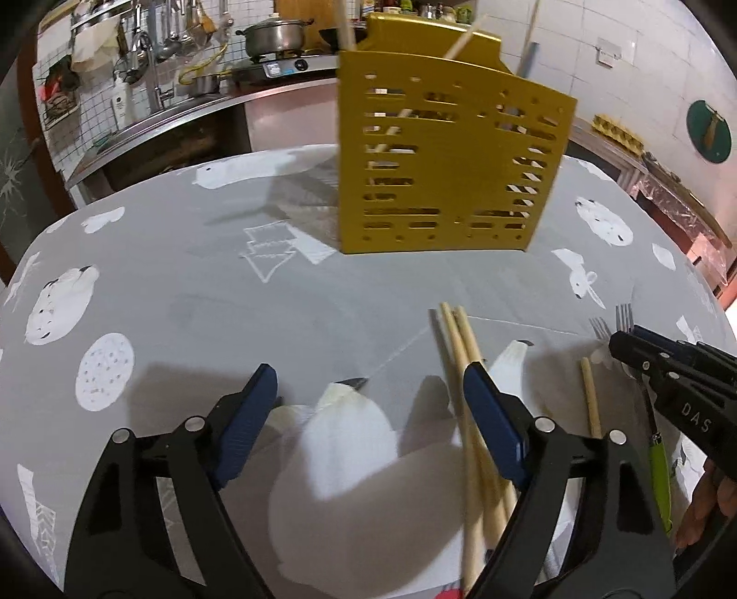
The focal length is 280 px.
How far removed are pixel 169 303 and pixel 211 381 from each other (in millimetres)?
70

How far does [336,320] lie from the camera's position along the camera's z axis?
15.8 centimetres

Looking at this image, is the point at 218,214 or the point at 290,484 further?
the point at 218,214

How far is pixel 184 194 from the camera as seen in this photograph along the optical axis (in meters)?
0.24

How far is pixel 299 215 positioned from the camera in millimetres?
218

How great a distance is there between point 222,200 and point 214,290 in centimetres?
11.4

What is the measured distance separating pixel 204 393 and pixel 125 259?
164 mm

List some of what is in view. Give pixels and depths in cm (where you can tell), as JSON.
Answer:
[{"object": "pot", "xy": [273, 36]}, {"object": "yellow slotted utensil holder", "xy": [441, 152], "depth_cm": 14.6}, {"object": "single chopstick", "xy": [590, 401], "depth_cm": 12.1}, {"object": "round table", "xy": [184, 286], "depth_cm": 16.7}]

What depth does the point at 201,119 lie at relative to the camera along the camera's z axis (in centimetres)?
69.3

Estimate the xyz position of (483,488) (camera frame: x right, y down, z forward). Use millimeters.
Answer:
(51, 87, 97)

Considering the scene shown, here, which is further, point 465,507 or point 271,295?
point 271,295

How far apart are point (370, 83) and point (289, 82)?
0.95m

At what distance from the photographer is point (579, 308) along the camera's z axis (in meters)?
0.17

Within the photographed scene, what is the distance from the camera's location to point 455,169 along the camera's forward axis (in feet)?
0.51

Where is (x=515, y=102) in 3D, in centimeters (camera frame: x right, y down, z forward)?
(8.5, -11.0, 12.1)

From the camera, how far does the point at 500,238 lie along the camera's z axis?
0.20 meters

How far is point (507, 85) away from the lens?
113 mm

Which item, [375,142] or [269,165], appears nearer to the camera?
[375,142]
